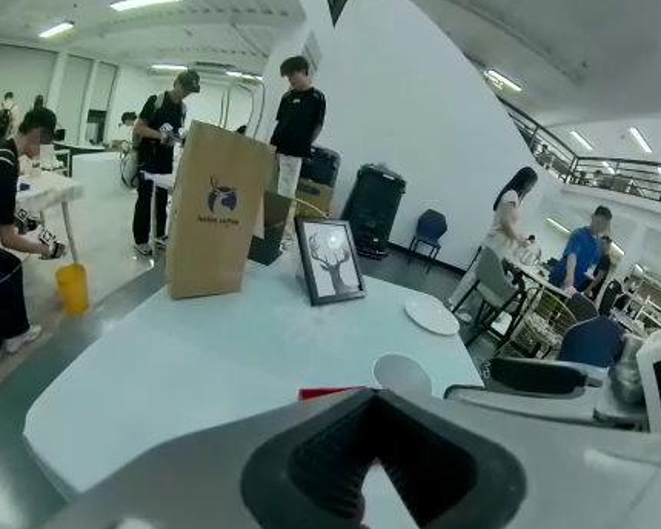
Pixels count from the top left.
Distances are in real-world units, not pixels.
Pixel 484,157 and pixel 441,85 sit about 1.18 meters from each other.
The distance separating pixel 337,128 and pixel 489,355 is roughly 3.10 meters.
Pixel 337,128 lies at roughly 2.83 meters from the camera.
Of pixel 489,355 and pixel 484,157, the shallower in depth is pixel 489,355.
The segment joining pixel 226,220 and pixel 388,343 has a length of 0.34 meters.
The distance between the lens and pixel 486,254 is 1.51 meters.
